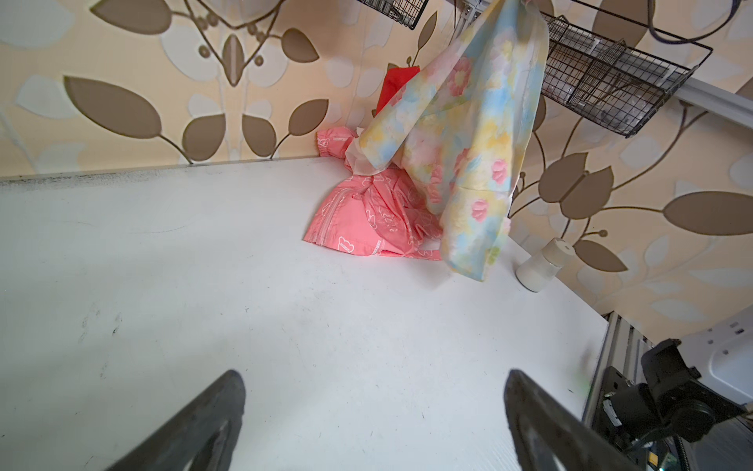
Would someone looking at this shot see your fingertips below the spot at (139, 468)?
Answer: No.
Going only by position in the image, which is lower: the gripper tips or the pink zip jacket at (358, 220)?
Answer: In the image, the gripper tips appear lower than the pink zip jacket at (358, 220).
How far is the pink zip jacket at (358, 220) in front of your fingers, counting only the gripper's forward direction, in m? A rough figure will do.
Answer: Around 0.39 m to go.
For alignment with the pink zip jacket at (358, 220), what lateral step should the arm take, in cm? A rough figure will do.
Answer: Roughly 3 cm to the left for the pink zip jacket at (358, 220).
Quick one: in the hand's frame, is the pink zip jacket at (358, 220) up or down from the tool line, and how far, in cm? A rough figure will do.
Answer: The up/down move of the end effector in its own frame that lines it up with the pink zip jacket at (358, 220) is 11 cm down.
